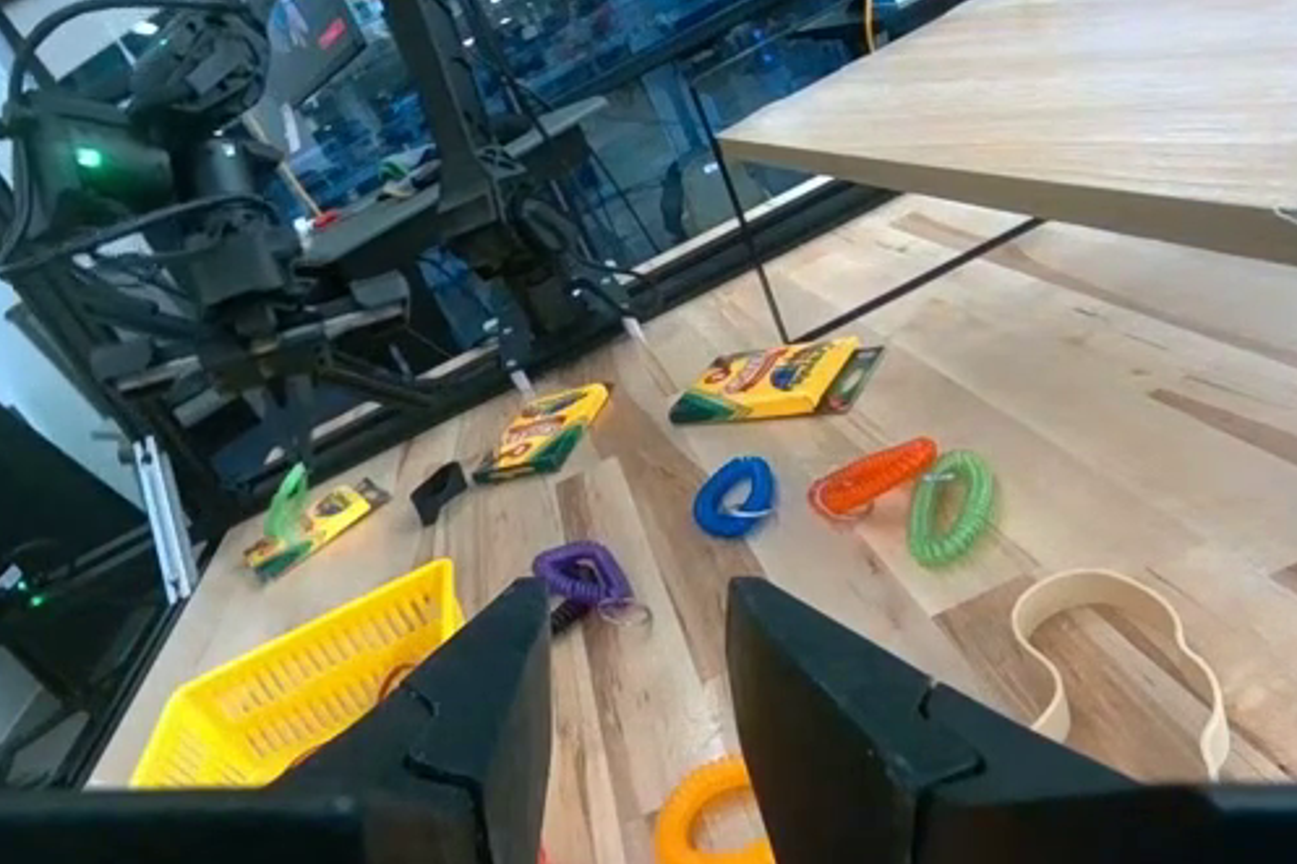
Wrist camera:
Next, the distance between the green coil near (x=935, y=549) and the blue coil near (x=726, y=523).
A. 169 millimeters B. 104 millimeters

B

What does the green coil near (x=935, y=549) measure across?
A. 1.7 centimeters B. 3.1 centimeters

B

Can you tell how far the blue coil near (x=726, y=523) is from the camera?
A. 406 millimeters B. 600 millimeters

A

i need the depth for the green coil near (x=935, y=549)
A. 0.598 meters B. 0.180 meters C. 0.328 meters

C

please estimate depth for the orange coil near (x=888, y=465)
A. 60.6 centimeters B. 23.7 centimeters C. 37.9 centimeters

C

